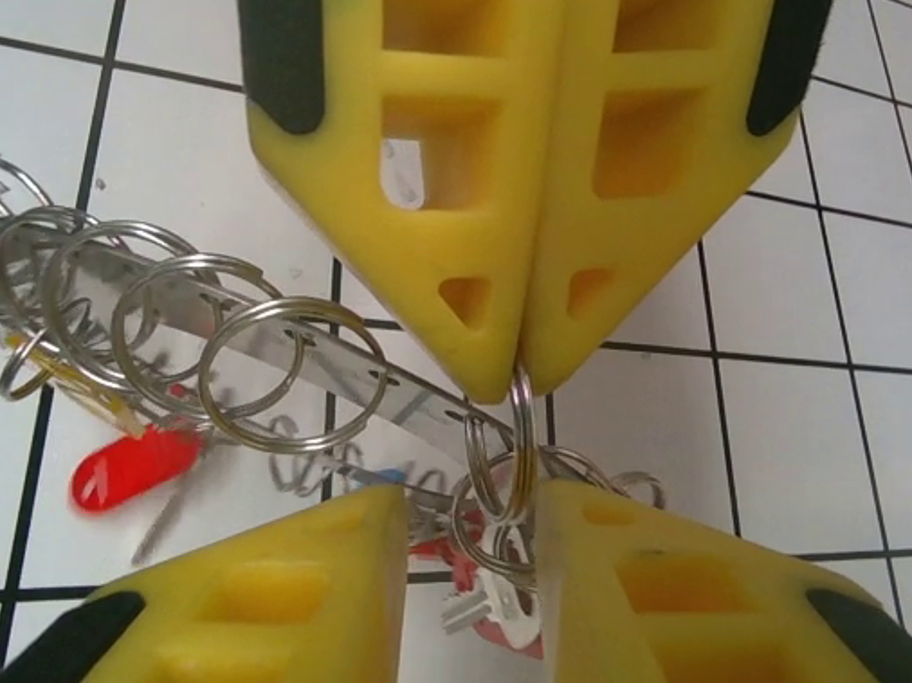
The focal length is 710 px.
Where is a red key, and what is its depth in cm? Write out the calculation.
Location: (130, 471)
Edge pixels: (121, 438), (147, 491)
Apparent span = √((147 - 121)² + (491 - 438)²) = 59 px
Actual span ≈ 2.0 cm
Distance = focal length × actual span / apparent span = 710 × 2.0 / 59 = 24.1 cm
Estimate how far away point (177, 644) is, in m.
0.057
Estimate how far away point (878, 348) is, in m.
0.420
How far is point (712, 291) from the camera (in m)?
0.382
